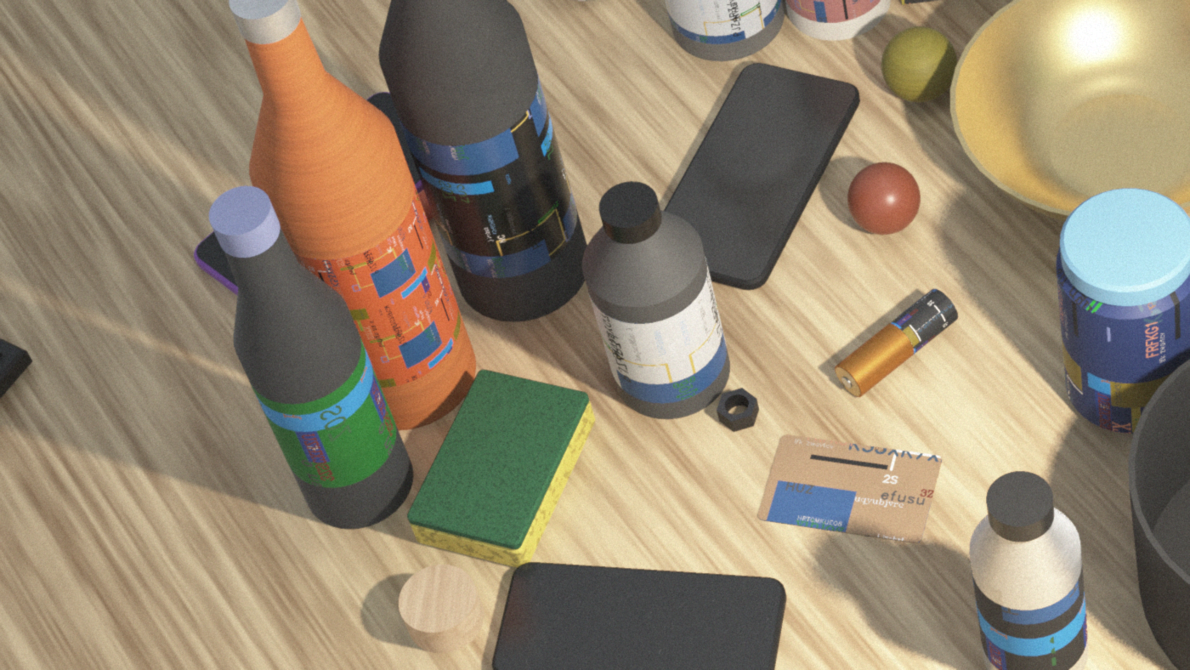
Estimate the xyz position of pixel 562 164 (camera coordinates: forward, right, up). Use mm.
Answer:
(1497, -18, 91)

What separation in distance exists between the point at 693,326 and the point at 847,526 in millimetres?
129

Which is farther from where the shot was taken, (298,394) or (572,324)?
(572,324)

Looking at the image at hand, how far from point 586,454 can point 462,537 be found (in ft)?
0.282

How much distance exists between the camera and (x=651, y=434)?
148.3cm

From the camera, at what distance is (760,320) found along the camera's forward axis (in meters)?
1.515

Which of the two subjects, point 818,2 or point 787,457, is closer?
point 787,457

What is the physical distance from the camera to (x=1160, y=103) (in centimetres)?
155.1

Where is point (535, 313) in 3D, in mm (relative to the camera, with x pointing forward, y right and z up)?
(1540, -33, 12)

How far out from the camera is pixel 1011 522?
1.251 meters

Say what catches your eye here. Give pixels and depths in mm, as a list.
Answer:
- battery (896, 343): 1466 mm
- jar (1123, 302): 1340 mm

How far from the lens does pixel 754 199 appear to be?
1556mm

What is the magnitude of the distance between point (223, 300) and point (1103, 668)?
0.549 metres

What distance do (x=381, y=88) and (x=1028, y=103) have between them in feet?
1.271

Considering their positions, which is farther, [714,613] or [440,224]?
[440,224]

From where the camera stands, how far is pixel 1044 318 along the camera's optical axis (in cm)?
148.2

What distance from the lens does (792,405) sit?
58.16 inches

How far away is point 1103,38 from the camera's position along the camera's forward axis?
156.6cm
